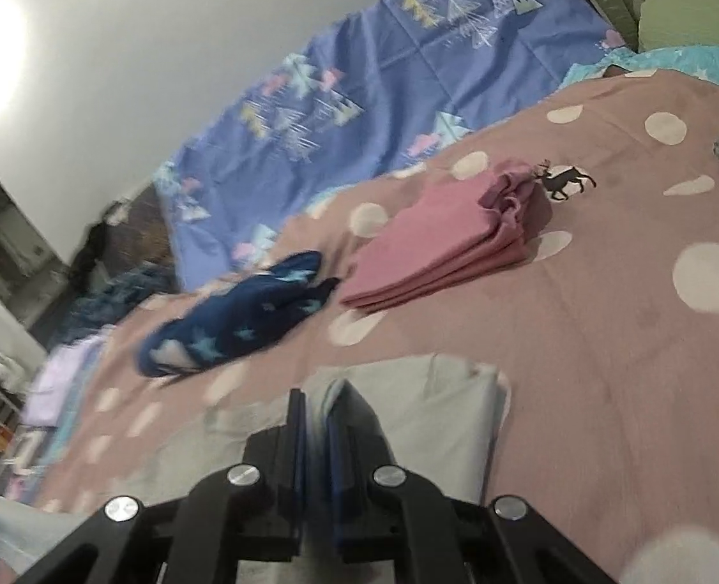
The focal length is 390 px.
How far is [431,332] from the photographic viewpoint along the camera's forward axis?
12.58 inches

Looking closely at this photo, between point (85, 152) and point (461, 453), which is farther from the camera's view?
point (85, 152)

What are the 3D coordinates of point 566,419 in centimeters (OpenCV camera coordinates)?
(12.0, 7.1, 19.4)

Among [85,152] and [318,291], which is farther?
[85,152]

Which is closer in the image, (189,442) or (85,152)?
(189,442)

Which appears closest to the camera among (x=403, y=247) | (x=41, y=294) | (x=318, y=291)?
(x=403, y=247)

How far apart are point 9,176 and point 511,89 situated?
2286mm

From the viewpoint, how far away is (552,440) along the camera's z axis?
190 millimetres

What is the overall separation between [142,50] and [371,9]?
86.3 centimetres

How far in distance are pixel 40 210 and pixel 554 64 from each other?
224.0 centimetres

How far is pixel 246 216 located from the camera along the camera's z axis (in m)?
1.128

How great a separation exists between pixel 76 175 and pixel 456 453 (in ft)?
6.149

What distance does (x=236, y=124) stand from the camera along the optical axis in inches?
42.38

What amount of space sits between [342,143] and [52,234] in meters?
1.651

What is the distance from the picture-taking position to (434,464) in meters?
0.209

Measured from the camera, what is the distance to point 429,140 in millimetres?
903

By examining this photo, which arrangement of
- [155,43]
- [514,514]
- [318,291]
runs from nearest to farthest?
[514,514]
[318,291]
[155,43]

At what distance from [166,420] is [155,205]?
3.310 feet

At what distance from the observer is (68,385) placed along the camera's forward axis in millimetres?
814

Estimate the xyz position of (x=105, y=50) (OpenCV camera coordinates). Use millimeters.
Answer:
(-957, -965, 1078)

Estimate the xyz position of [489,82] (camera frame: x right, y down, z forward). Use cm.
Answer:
(33.3, -51.2, 83.0)

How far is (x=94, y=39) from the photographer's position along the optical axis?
1047 mm

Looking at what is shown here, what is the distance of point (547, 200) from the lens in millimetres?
467
